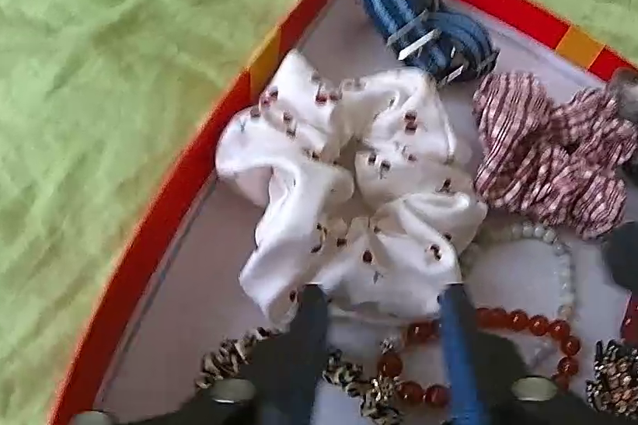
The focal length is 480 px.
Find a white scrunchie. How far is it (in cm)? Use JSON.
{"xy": [391, 260], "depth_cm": 13.7}
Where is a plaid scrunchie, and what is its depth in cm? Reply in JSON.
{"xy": [551, 158], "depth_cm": 17.3}
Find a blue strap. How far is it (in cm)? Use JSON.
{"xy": [404, 8], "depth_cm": 19.2}
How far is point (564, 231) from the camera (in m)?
0.19
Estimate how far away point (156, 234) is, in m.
0.12
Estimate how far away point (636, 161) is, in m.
0.22
